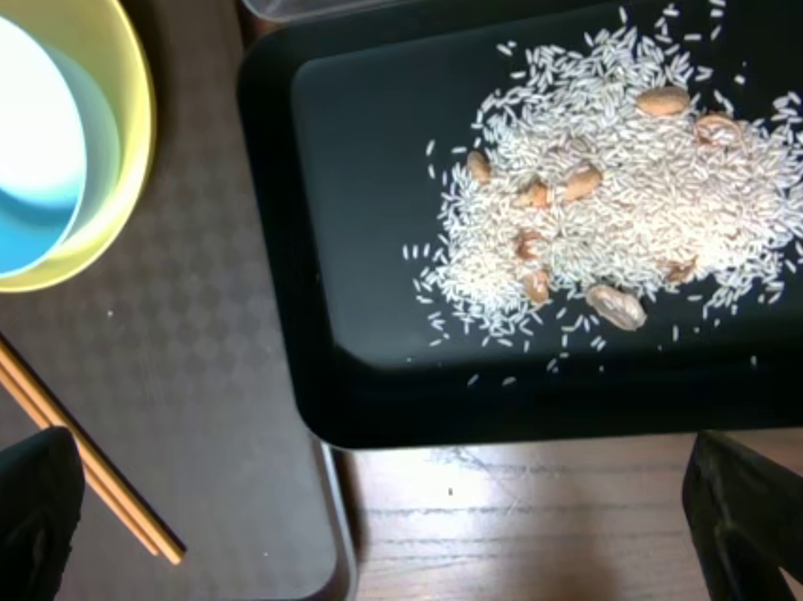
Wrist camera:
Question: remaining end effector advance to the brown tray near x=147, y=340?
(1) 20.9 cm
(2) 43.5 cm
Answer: (1) 20.9 cm

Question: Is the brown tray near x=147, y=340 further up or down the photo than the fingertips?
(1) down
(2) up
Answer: (2) up

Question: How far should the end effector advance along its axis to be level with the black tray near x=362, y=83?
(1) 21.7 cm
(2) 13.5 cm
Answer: (1) 21.7 cm

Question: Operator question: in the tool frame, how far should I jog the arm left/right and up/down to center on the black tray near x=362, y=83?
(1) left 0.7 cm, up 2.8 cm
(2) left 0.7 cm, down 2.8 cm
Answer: (1) left 0.7 cm, up 2.8 cm

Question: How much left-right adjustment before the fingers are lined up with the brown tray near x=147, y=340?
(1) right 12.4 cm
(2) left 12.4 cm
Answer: (2) left 12.4 cm

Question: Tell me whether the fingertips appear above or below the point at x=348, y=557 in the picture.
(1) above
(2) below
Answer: (1) above

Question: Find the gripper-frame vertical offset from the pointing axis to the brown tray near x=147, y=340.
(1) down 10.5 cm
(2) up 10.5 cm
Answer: (1) down 10.5 cm

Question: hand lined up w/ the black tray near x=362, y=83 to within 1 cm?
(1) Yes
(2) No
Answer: (2) No

